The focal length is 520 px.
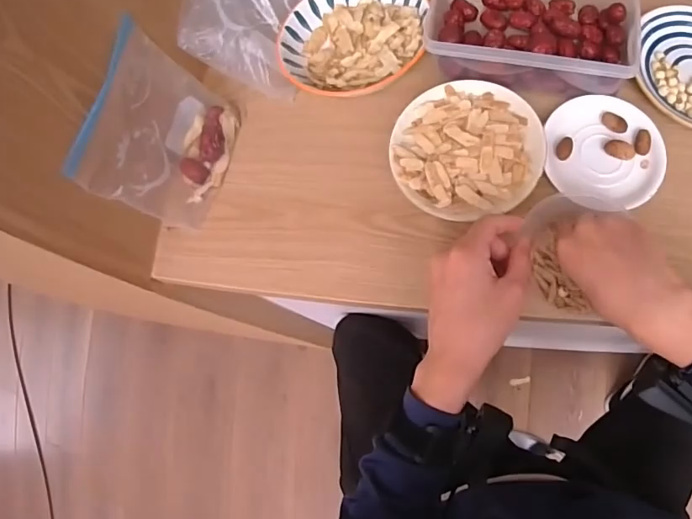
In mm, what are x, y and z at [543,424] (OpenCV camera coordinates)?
(463, 408, 1144)

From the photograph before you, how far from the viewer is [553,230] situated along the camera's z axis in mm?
460

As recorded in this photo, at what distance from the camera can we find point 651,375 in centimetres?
34.3

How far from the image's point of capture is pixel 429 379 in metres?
0.384

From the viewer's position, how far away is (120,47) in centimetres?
44.8

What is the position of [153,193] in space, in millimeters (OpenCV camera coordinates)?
(-216, -69, 538)

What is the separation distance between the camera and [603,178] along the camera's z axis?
45.4cm

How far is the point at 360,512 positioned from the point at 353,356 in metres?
0.422

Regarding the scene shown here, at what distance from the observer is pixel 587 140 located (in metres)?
0.473

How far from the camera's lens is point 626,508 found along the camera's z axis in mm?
396

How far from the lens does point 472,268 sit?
37.3 centimetres

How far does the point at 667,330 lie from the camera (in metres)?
0.309

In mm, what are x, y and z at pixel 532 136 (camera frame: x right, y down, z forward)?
(182, -123, 476)
